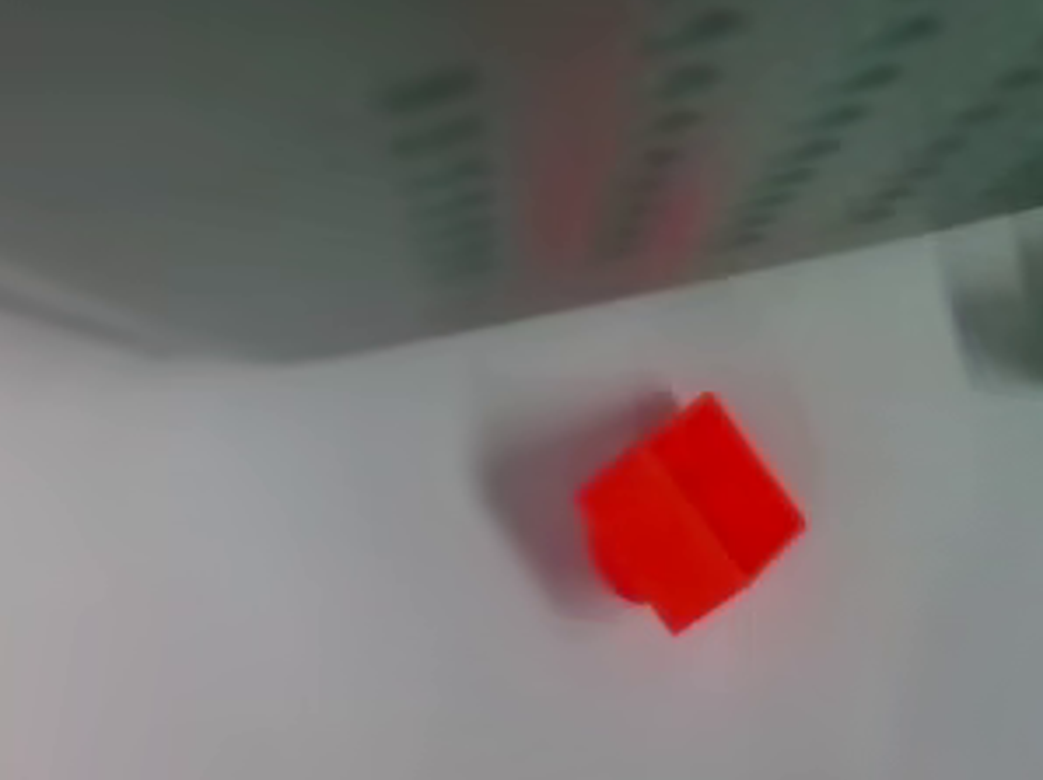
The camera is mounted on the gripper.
How wide should I open the fingers to get around the small red block, in cm?
Answer: 1.8 cm
Quick one: depth of the small red block, in cm?
Answer: That's 18.7 cm.
